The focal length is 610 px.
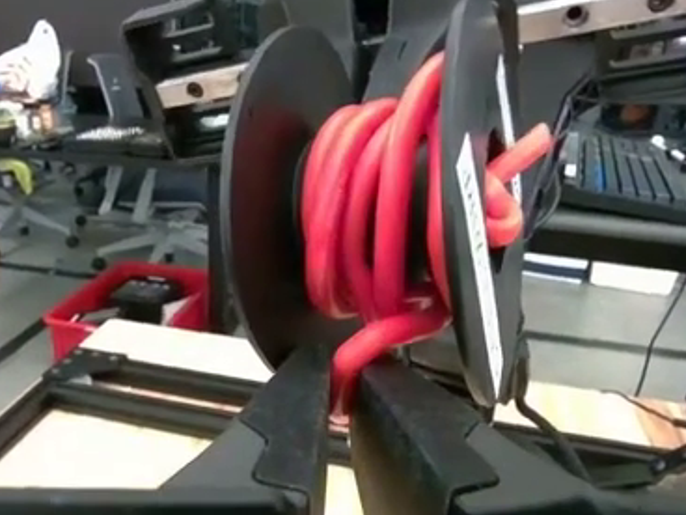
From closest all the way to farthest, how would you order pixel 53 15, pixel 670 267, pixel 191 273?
pixel 670 267
pixel 191 273
pixel 53 15

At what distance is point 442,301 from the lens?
103 mm

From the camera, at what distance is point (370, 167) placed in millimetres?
104

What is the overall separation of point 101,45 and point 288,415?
11.287 ft

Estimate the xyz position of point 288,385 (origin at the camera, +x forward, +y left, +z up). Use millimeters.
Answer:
(83, 8, -18)

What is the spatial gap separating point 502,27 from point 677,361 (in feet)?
8.56

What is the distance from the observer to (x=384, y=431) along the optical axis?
0.08 meters

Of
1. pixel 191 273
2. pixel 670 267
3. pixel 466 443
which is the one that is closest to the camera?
pixel 466 443

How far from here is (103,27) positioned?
3030 mm

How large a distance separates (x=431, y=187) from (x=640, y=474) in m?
0.46

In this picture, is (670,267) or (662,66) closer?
(662,66)

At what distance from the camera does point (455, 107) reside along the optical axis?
9.4 centimetres

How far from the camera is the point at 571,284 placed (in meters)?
3.02

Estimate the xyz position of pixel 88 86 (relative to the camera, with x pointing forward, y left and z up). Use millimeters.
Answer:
(3046, 1341, 901)

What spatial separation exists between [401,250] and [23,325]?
250.8 cm

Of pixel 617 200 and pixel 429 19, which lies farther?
pixel 617 200

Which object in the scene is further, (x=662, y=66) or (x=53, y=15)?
(x=53, y=15)

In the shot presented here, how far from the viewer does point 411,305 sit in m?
0.10

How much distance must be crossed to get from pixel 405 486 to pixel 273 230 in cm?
5.2

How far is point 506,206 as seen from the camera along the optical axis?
0.11 meters

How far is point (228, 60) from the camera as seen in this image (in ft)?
0.69

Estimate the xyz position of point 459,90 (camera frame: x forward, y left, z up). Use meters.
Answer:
(0.096, -0.018, 0.026)

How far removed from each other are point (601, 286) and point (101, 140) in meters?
2.39
